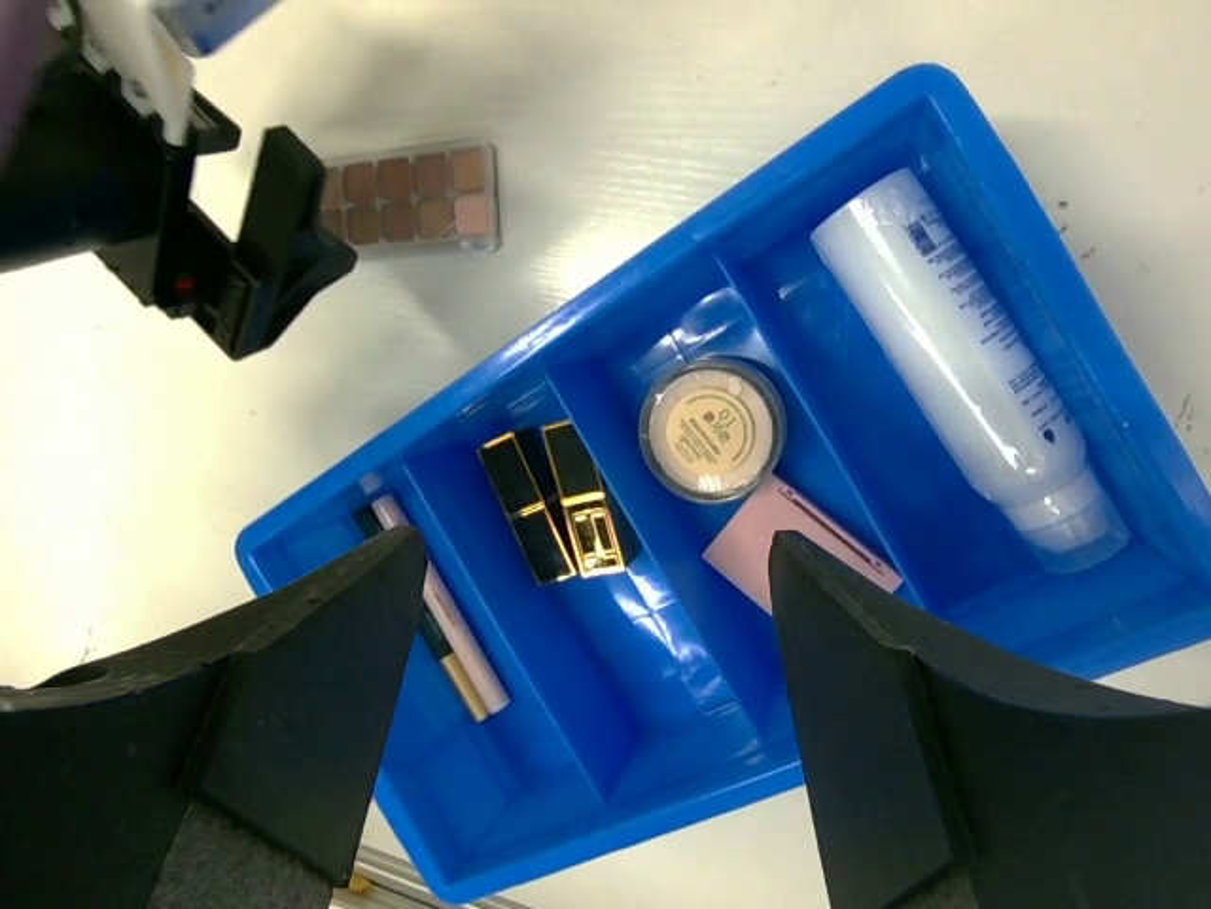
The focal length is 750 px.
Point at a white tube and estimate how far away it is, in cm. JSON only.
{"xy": [990, 402], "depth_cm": 26.4}
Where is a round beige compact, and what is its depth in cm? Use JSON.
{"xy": [712, 425], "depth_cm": 31.4}
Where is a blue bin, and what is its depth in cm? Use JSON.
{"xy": [646, 728], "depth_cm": 37.6}
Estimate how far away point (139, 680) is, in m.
0.07
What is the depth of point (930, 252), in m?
0.26
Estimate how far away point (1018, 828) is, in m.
0.06
